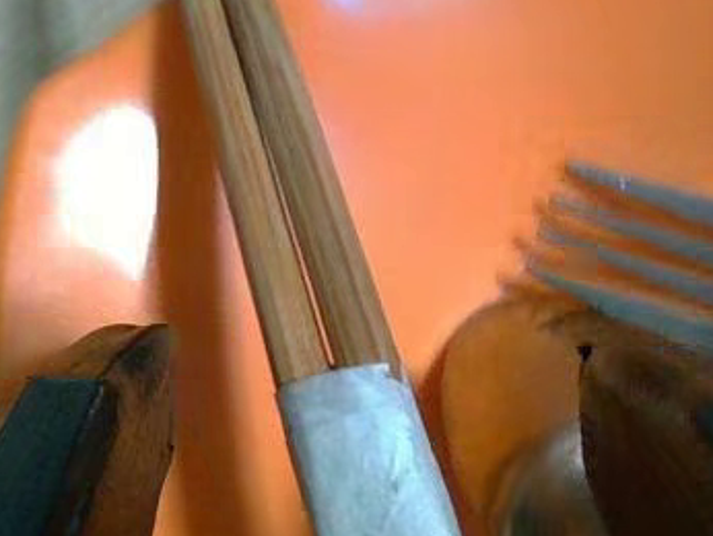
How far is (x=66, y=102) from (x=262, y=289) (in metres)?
0.050

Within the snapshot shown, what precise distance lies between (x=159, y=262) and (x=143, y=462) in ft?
0.153

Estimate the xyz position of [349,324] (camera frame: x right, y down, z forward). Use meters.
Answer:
(-0.001, 0.006, 0.093)

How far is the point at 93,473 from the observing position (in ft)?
0.226

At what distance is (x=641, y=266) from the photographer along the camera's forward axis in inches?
5.79

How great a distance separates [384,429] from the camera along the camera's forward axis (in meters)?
0.086

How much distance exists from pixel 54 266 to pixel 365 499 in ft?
0.214

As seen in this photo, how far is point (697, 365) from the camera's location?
0.086m

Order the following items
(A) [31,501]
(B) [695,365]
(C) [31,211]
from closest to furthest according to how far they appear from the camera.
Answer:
(A) [31,501], (B) [695,365], (C) [31,211]

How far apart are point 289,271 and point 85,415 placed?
0.102 feet

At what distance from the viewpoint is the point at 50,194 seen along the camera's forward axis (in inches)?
4.81

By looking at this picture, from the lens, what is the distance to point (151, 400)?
95 millimetres

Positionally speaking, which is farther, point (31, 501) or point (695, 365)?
point (695, 365)

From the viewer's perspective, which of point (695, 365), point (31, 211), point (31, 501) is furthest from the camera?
point (31, 211)

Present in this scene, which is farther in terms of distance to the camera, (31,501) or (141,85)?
(141,85)

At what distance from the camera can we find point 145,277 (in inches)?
5.11

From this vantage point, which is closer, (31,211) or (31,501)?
(31,501)

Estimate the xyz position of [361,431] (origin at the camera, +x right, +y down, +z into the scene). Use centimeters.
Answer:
(0.0, 1.7, 8.6)

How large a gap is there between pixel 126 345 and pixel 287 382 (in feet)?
0.062

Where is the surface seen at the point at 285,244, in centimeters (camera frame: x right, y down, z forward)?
(-0.8, -0.3, 9.7)

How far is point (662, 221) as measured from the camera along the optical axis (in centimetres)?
14.7

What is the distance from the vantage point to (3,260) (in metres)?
0.119

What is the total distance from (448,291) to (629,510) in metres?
0.064
